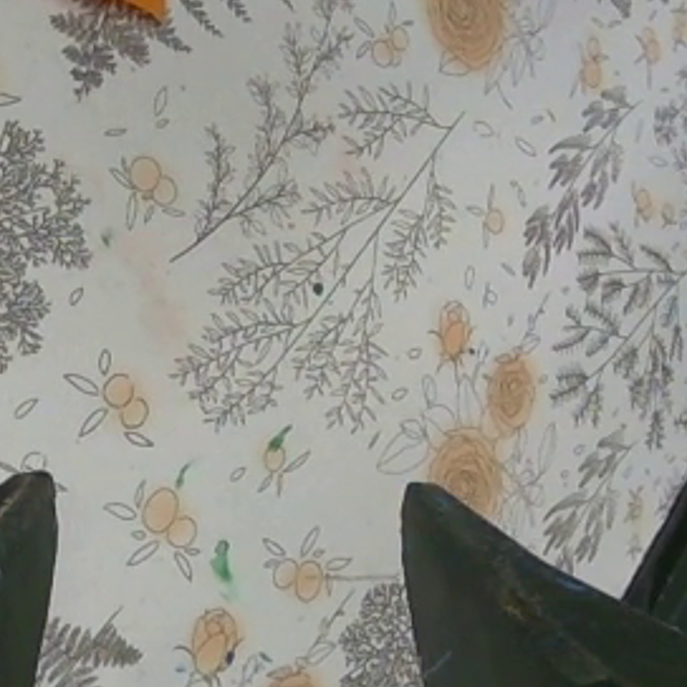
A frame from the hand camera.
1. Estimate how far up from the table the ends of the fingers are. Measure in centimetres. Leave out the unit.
11.8
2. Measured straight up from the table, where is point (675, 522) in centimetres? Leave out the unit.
0.0
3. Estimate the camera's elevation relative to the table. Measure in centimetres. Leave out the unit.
24.0
